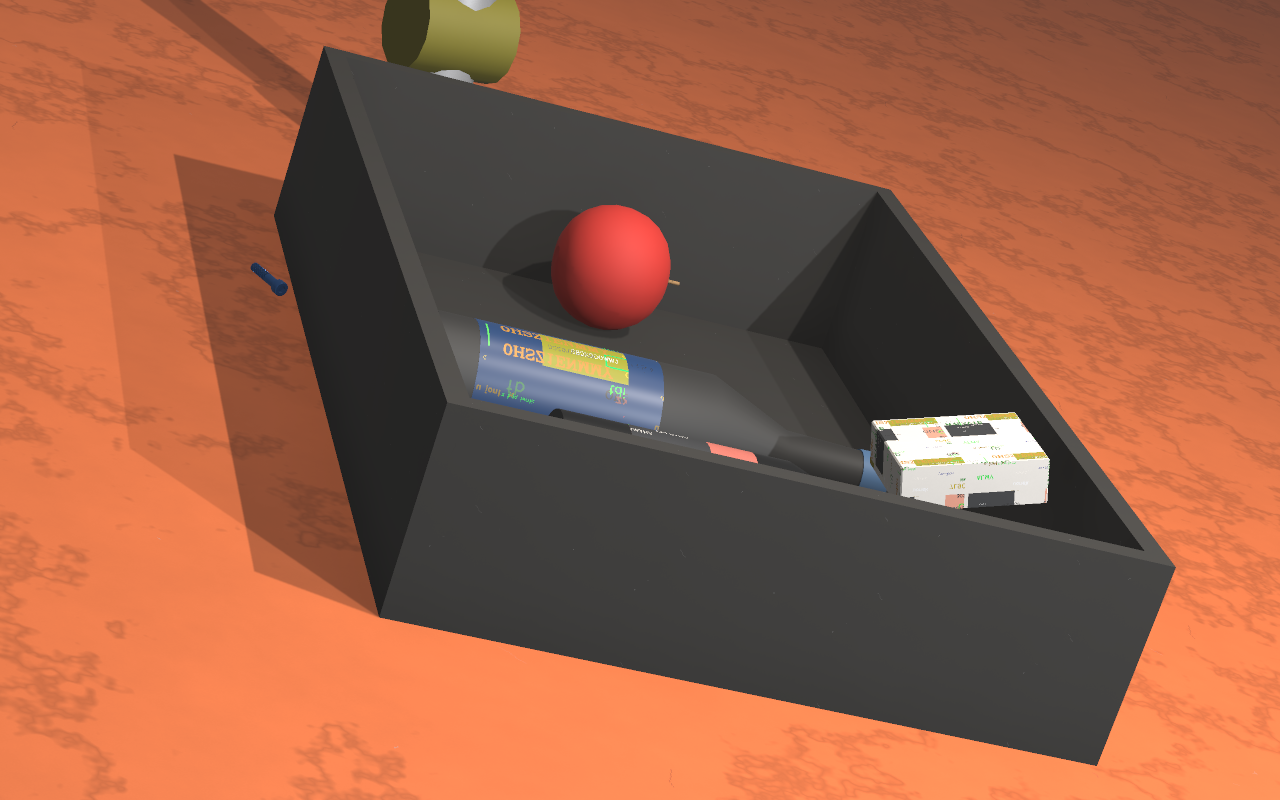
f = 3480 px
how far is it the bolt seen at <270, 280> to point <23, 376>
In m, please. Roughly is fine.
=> 0.3m
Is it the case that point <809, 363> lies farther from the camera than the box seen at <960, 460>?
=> yes
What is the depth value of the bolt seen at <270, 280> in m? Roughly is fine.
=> 2.1m
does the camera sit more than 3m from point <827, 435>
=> no
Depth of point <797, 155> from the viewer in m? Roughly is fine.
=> 2.9m
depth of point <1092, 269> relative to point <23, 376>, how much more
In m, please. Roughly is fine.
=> 0.9m
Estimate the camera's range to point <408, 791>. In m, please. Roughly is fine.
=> 1.6m
